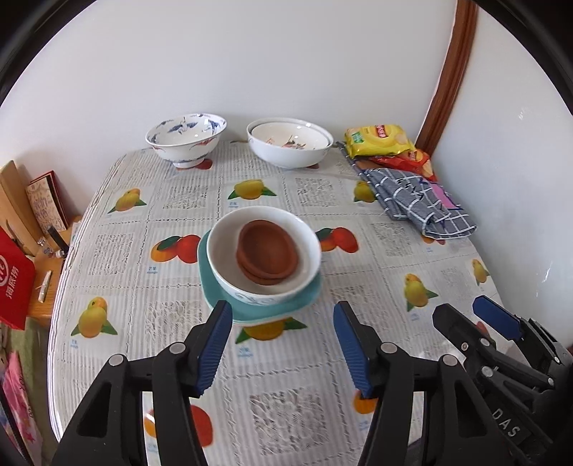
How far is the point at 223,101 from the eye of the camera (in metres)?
0.453

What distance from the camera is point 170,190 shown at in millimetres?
379

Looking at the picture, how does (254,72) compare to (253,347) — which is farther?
(254,72)

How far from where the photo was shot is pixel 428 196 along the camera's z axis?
44.3 cm

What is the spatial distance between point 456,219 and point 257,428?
0.575 metres

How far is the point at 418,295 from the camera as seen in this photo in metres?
0.309

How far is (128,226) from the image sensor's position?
314mm

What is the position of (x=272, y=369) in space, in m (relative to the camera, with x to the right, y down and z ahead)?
(-0.012, 0.135, 0.224)

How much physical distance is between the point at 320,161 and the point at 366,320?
15.42 inches

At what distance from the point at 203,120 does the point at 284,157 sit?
0.239m

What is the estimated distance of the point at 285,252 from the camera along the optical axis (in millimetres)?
259

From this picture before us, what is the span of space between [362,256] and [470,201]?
529mm

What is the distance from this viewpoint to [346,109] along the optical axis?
530 mm

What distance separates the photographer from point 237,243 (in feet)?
0.744

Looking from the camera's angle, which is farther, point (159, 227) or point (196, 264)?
point (159, 227)

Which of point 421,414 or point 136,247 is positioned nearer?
point 421,414

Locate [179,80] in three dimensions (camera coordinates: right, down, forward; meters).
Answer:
(-0.250, -0.410, 0.375)

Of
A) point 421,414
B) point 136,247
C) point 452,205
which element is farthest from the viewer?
point 452,205

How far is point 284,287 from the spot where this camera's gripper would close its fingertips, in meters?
0.098

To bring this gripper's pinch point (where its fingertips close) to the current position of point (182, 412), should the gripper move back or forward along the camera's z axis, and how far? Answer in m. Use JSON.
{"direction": "back", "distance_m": 0.084}

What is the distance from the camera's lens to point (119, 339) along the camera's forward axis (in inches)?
8.12

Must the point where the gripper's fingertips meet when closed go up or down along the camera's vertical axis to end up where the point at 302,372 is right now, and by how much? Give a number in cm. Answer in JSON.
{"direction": "down", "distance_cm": 10.7}

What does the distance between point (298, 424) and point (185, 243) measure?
0.288 metres

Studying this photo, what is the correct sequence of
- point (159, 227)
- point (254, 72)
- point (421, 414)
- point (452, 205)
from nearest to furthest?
point (421, 414)
point (159, 227)
point (254, 72)
point (452, 205)

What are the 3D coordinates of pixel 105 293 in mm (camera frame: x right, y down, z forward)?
(-257, 64, 237)

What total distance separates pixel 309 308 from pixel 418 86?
2.472 ft

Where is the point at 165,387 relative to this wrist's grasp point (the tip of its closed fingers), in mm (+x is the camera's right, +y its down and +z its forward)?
(-38, 11, -76)
